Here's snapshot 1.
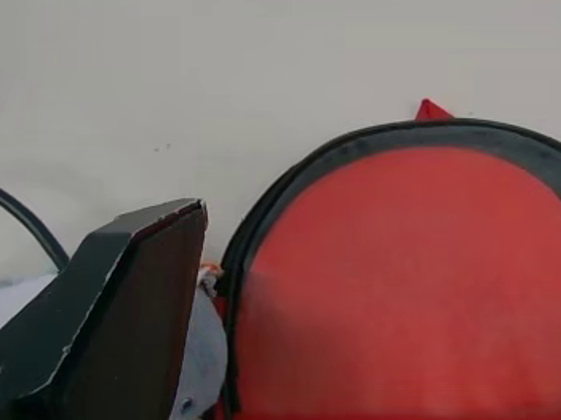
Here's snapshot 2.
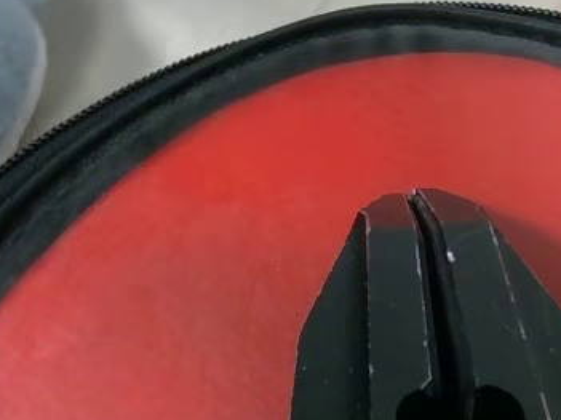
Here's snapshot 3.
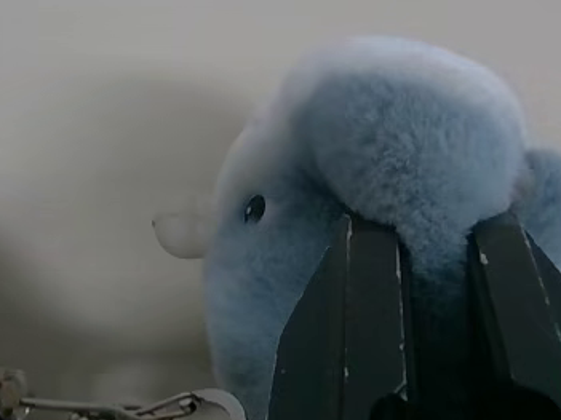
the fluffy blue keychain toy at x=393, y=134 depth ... 8.2cm.
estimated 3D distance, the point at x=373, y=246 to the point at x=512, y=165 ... 2.5cm.
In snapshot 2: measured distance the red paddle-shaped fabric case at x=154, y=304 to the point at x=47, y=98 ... 8.3cm.
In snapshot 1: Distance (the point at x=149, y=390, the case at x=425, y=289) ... 18.1cm.
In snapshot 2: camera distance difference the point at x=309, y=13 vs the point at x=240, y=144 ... 4.0cm.
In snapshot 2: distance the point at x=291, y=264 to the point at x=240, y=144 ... 2.6cm.
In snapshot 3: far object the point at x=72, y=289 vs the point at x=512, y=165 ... The point at x=72, y=289.
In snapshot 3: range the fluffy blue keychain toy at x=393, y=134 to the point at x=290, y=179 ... 2.0cm.
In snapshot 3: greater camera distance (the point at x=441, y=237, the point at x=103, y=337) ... The point at x=103, y=337.
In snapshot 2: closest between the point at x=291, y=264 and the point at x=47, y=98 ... The point at x=291, y=264.
